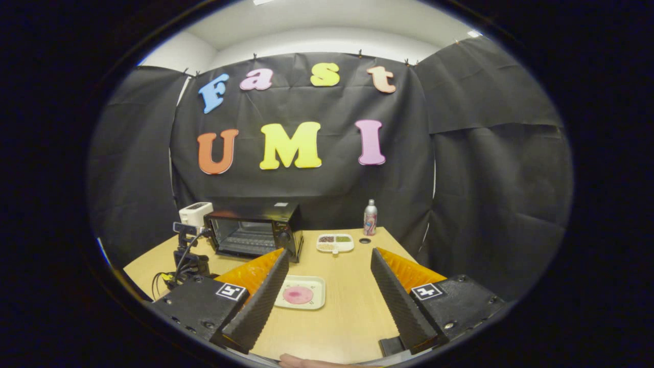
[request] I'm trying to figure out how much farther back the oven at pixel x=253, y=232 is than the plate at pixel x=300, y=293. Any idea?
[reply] It's 32.0 cm deeper.
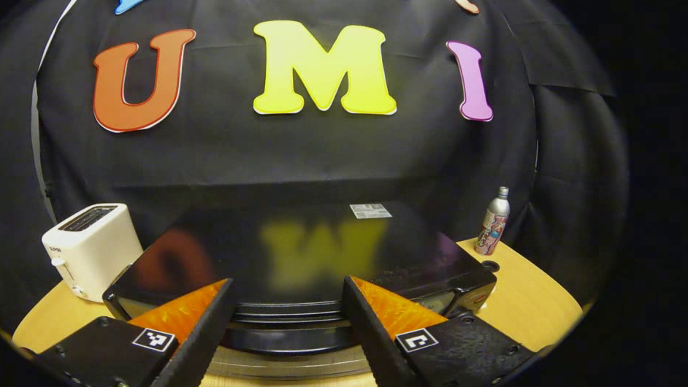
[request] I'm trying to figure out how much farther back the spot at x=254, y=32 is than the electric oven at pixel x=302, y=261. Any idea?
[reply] It's 20.6 cm deeper.
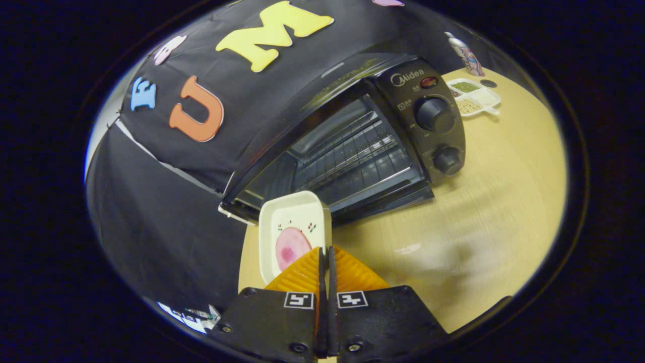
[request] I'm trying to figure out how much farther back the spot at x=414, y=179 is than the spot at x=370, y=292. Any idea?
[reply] It's 13.2 cm deeper.
